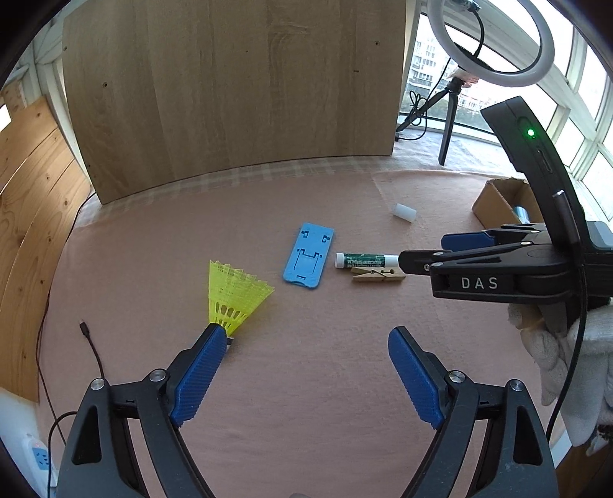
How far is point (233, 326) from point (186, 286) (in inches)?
3.28

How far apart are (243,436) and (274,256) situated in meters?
0.187

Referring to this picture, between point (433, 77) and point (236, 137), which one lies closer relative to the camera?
point (236, 137)

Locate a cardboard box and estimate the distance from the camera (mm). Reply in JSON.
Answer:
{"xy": [494, 199], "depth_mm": 262}

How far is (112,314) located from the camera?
0.674 ft

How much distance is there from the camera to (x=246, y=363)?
19.4 cm

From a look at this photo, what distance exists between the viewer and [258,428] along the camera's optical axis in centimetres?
16.2

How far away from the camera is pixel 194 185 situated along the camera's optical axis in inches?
12.78

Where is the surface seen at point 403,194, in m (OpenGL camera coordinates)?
(0.143, 0.100, -0.324)

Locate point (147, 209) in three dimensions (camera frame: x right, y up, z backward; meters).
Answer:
(-0.248, 0.080, -0.298)

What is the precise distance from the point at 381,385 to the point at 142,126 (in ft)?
1.483

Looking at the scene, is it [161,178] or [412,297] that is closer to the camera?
[412,297]

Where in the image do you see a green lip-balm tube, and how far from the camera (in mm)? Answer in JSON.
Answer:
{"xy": [364, 261], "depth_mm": 241}

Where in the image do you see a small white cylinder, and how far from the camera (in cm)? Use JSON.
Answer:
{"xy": [404, 212], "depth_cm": 28.9}

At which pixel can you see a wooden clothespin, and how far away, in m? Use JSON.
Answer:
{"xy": [377, 275], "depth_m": 0.236}

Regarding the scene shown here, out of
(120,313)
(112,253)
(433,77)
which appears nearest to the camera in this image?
(120,313)

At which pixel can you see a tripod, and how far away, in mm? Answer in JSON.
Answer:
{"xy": [452, 115], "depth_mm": 340}

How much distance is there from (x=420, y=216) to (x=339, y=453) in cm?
30.3

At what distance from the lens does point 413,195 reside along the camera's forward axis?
12.78 inches

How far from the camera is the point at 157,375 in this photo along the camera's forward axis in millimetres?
66

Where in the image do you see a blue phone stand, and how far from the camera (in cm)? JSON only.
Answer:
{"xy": [308, 255], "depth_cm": 25.2}

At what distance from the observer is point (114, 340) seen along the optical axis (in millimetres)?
189

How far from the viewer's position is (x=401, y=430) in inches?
6.34
